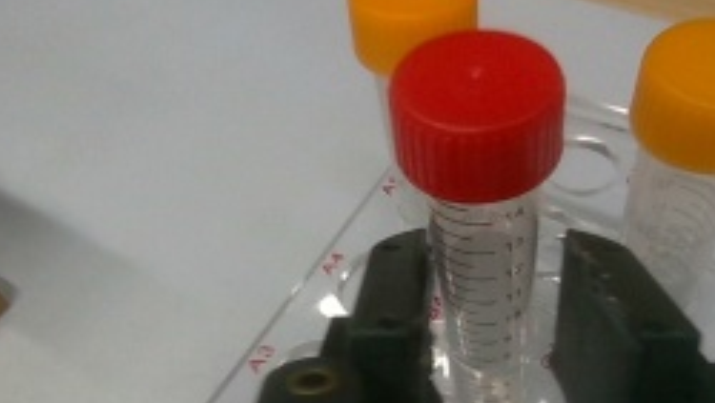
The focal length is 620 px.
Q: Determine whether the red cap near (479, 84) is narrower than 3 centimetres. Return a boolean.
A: True
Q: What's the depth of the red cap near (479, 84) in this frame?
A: Roughly 6.2 centimetres
